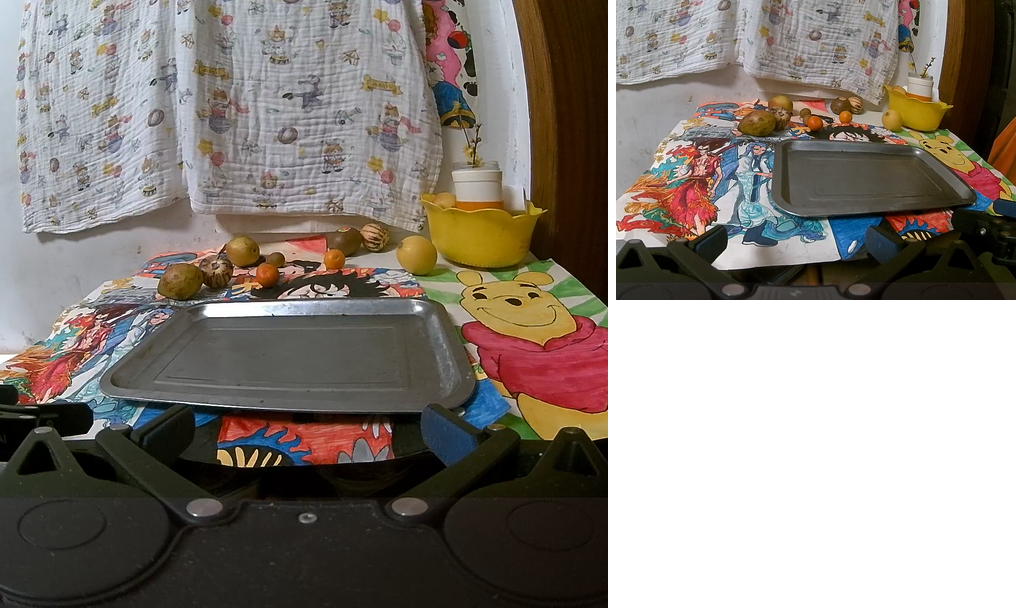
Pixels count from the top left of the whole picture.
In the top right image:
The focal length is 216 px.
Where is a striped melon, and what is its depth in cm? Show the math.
Pixel: (780, 115)
Opposite edges: (778, 106), (785, 128)
Span in the image = √((785 − 778)² + (128 − 106)²) = 23 px
Real span ≈ 5.0 cm
Depth = focal length × real span / span in the image = 216 × 5.0 / 23 = 47.0 cm
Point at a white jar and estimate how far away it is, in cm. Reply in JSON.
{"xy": [919, 86], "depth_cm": 49.6}
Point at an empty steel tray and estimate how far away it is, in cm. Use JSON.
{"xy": [852, 158], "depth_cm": 36.2}
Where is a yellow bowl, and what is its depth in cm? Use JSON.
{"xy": [918, 113], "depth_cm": 50.3}
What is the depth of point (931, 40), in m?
0.547
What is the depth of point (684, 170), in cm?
29.3
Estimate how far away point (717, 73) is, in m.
0.540
